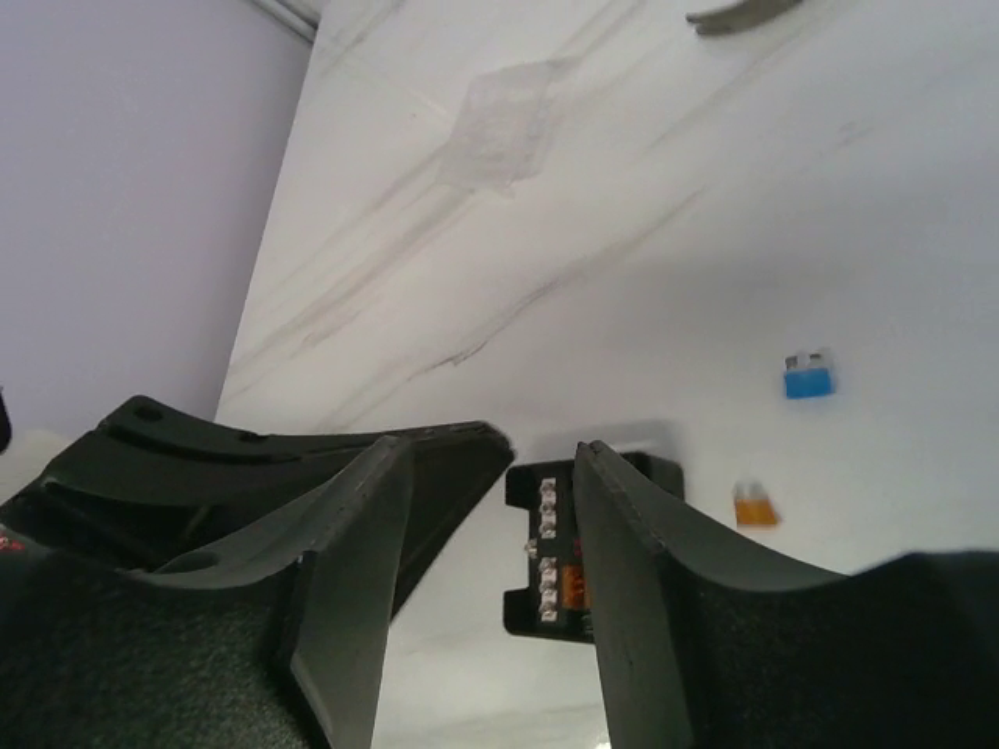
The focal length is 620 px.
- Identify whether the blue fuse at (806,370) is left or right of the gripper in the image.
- Easy: right.
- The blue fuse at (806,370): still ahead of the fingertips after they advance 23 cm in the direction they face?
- nope
